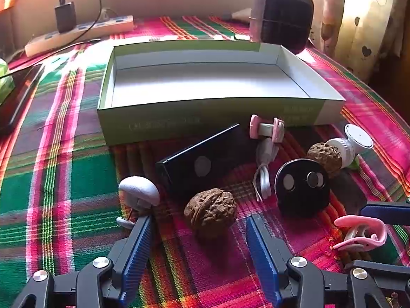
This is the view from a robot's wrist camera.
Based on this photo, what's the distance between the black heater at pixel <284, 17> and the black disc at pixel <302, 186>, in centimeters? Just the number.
32
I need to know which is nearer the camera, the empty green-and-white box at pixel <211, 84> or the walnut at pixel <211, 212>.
walnut
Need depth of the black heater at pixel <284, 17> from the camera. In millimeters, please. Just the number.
291
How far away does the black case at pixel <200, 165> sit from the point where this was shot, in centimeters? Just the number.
14
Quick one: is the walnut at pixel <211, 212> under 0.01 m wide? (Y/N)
N.
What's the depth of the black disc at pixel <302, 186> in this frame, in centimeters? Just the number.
14
